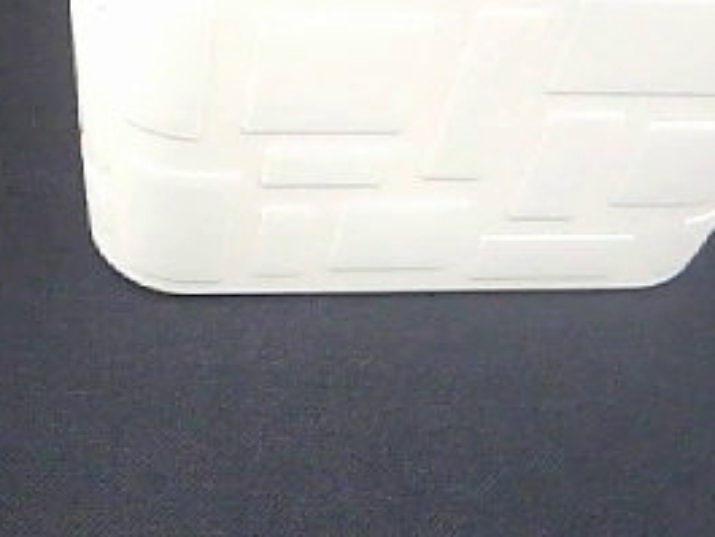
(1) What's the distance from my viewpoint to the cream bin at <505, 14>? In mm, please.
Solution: 352
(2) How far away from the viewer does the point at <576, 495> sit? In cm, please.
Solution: 41.1
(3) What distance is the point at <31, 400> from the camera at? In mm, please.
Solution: 398
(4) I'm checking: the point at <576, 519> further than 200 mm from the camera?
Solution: yes
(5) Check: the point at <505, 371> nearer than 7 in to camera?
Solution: no
